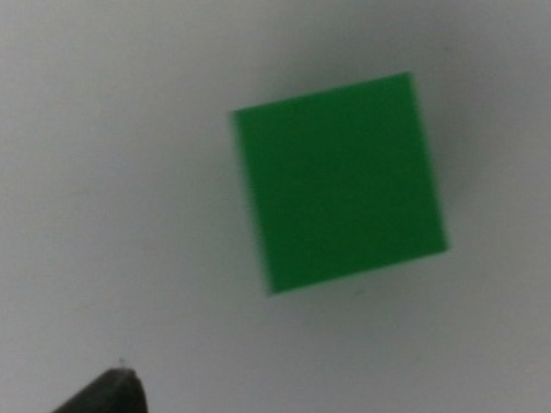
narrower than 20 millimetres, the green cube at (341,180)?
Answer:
No
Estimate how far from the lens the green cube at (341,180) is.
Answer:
That's 8.0 inches.
